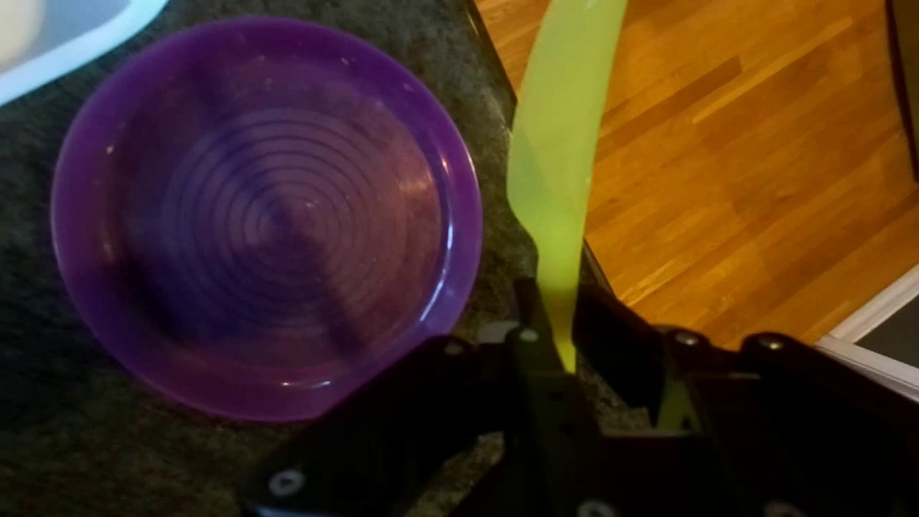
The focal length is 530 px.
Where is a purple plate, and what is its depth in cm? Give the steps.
Position in the image: (294, 216)
Edge pixels: (87, 326), (435, 99)
Apparent span = sqrt((435 - 87)^2 + (326 - 99)^2) = 415 px
Physical span: about 19.3 cm
Distance from the camera = focal length * physical span / apparent span = 530 * 19.3 / 415 = 24.6 cm
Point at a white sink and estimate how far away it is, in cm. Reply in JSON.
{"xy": [72, 53], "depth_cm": 23.0}
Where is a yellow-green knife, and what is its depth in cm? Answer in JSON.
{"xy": [563, 144], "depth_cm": 14.6}
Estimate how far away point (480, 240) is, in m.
0.285
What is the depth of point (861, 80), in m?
1.340
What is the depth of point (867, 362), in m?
1.388
